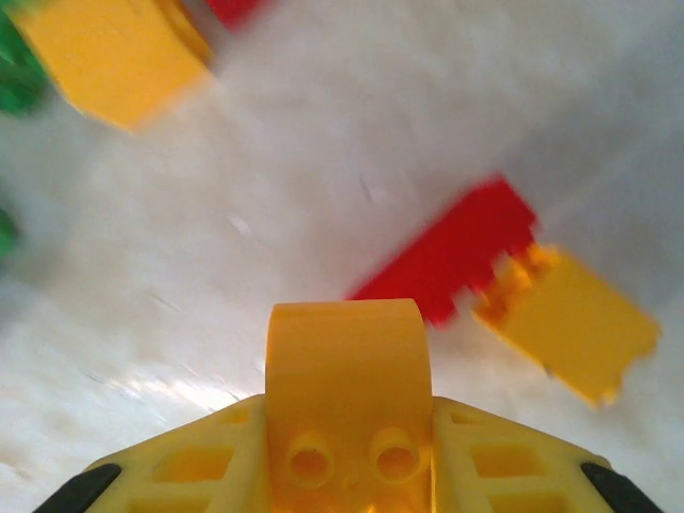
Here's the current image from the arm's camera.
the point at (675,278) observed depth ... 15.1 cm.
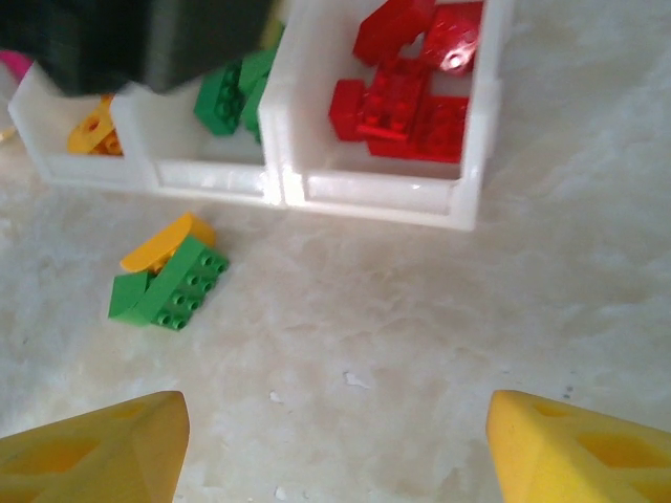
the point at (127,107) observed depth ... 28.0 cm.
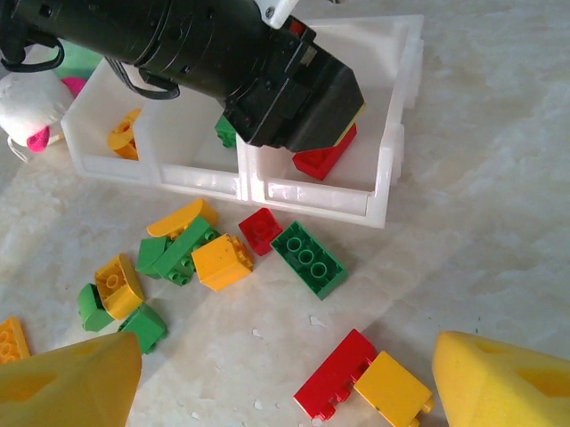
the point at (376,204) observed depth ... 27.1 cm.
